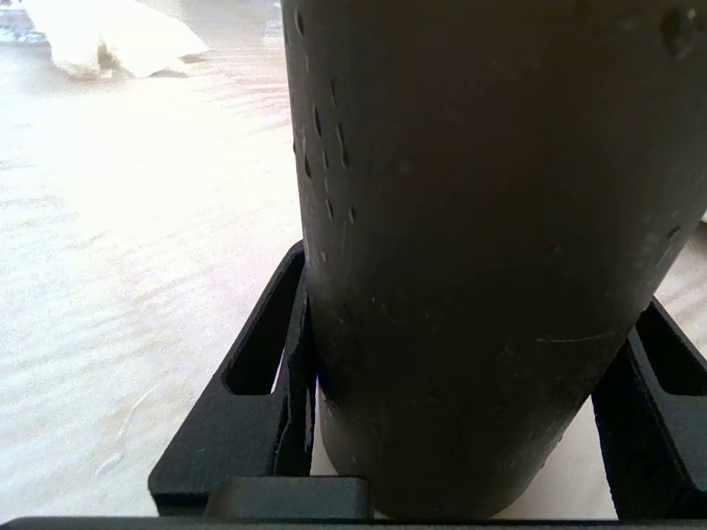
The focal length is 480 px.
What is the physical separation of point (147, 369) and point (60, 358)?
0.078ft

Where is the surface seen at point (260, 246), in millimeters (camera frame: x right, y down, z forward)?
(-34, -7, 186)

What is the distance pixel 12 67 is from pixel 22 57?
0.061ft

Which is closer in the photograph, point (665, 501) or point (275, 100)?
point (665, 501)

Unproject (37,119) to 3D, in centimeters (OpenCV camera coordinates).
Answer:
(-15.2, -7.1, 25.0)

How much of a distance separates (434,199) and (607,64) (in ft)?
0.063

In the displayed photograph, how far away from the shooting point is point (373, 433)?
0.261 ft

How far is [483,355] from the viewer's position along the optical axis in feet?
0.194

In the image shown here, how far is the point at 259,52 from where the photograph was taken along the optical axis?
14.61 inches

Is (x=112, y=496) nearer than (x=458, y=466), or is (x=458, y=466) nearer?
(x=458, y=466)

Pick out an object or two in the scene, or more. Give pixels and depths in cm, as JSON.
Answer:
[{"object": "cup", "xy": [489, 221], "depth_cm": 4.7}]

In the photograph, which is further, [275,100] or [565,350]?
[275,100]

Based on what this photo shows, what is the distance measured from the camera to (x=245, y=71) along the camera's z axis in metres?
0.339

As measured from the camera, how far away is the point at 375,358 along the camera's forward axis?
6.7cm

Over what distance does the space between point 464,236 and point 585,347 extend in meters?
0.026

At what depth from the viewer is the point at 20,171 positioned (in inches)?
8.29

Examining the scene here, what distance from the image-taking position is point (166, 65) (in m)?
0.330

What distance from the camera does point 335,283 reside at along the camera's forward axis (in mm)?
66
